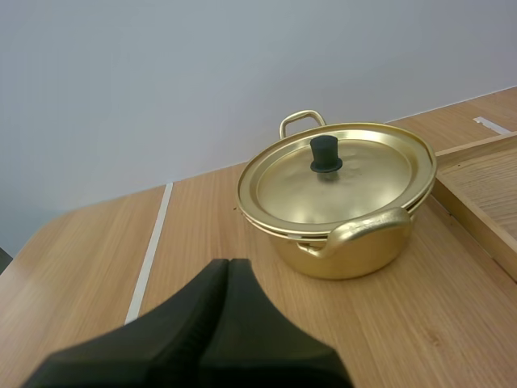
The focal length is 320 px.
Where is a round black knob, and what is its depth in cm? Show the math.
Position in the image: (324, 145)
Opposite edges: (326, 135), (326, 172)
Size in the image = 172 − 135 = 37 px
Physical size ≈ 3.1 cm
Depth = focal length × physical size / size in the image = 320 × 3.1 / 37 = 26.8 cm
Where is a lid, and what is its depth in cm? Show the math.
Position in the image: (313, 182)
Opposite edges: (241, 207), (428, 146)
Size in the image = √((428 − 241)² + (207 − 146)²) = 197 px
Physical size ≈ 16.5 cm
Depth = focal length × physical size / size in the image = 320 × 16.5 / 197 = 26.8 cm
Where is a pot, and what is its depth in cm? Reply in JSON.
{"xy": [336, 191], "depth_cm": 24.6}
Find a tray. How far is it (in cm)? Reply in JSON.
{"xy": [477, 177], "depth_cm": 31.3}
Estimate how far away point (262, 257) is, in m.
0.314
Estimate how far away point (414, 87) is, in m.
0.451
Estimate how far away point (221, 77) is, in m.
0.417
